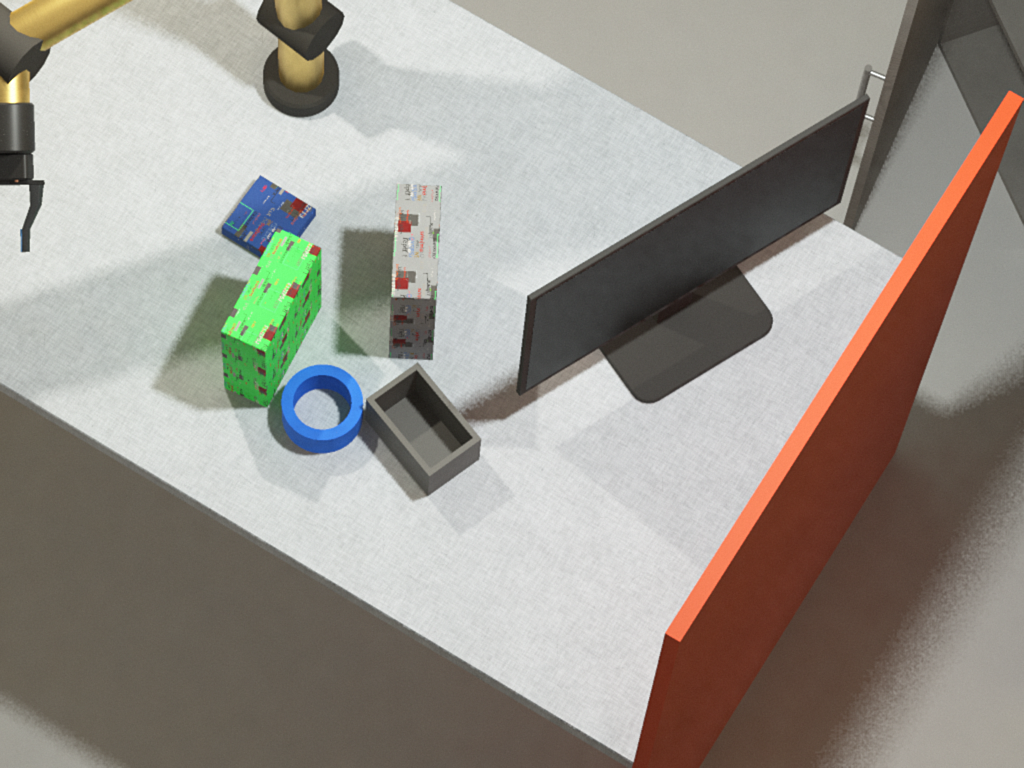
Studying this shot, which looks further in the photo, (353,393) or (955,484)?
(955,484)

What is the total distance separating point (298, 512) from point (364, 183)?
0.476 metres

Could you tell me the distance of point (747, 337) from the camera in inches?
210.09

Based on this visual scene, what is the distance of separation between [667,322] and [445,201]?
0.342 metres

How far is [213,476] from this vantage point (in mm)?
5242

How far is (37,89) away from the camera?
5.439 metres

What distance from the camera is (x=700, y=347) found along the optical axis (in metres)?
5.328

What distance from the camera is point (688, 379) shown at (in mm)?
5311

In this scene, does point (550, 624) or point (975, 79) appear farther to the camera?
point (975, 79)

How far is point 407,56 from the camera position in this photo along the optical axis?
5.481 m

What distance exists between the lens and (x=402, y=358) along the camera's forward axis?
531.3 centimetres

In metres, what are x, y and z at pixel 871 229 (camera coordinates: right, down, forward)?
(0.543, -0.233, 6.119)

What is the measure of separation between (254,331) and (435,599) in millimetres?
419

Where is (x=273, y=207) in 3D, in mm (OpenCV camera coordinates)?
(-316, -234, 5363)

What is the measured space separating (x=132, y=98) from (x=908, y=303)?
45.32 inches

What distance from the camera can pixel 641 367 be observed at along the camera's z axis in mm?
5314

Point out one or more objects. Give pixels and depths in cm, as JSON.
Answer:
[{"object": "bin", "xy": [423, 429], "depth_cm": 527.6}, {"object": "box", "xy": [266, 216], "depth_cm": 535.7}]
